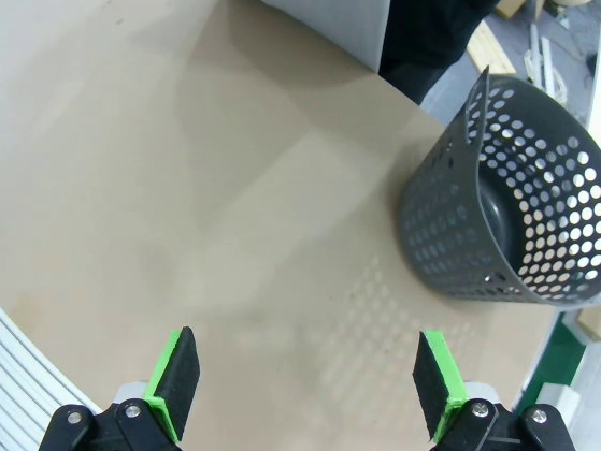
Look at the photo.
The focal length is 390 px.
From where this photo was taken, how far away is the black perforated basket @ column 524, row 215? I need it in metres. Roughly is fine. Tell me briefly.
The black perforated basket @ column 524, row 215 sits 0.51 m from the camera.
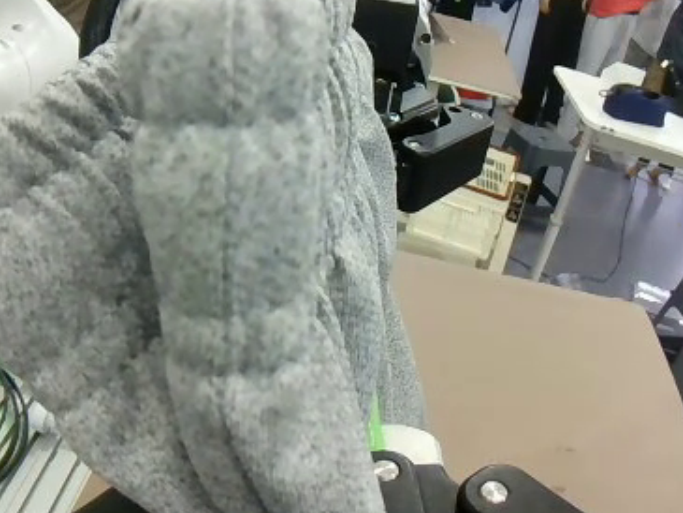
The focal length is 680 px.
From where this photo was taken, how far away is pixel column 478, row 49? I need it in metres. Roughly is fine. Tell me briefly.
Pixel column 478, row 49 sits 2.61 m from the camera.
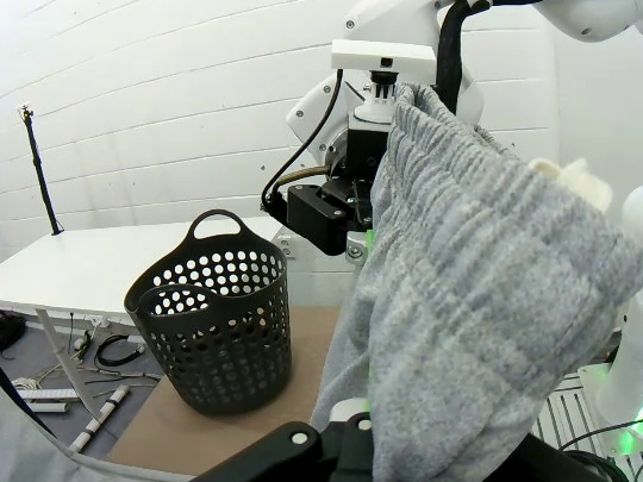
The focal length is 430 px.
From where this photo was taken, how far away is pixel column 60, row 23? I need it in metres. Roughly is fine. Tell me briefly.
Pixel column 60, row 23 sits 1.68 m from the camera.
